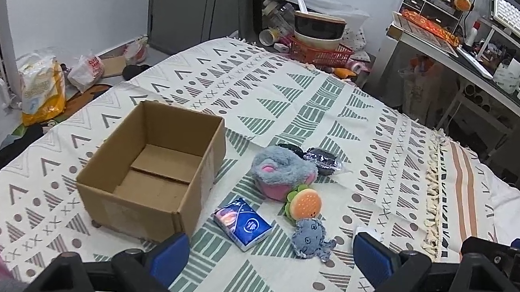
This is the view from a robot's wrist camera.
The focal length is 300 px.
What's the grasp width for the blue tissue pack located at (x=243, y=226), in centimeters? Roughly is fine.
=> 7
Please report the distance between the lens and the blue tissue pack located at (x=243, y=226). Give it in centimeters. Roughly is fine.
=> 39
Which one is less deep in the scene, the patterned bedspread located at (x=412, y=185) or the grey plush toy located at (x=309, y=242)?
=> grey plush toy
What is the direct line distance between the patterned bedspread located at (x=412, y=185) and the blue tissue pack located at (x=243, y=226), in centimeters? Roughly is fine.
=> 38
